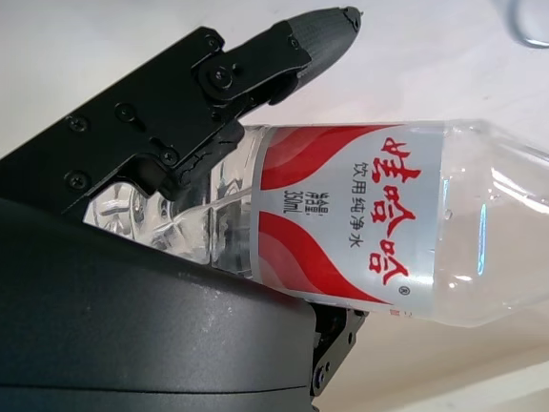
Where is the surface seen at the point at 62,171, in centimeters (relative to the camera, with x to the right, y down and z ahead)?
(-3.8, -0.6, 6.9)

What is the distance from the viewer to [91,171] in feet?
0.234

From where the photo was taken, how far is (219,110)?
0.279ft

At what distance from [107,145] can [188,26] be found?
16.2 cm

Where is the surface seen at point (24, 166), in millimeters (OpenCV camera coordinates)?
(-44, -7, 67)

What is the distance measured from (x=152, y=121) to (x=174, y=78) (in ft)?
0.037

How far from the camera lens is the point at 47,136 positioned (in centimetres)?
6.9

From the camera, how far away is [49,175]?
0.068 m

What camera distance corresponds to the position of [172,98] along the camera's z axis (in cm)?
8.0

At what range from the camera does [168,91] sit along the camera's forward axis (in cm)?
8.0

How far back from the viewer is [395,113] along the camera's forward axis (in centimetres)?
28.4

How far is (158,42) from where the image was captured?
8.32 inches

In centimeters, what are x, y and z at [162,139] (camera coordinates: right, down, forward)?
(-2.3, -1.4, 7.8)

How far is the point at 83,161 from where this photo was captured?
71 millimetres
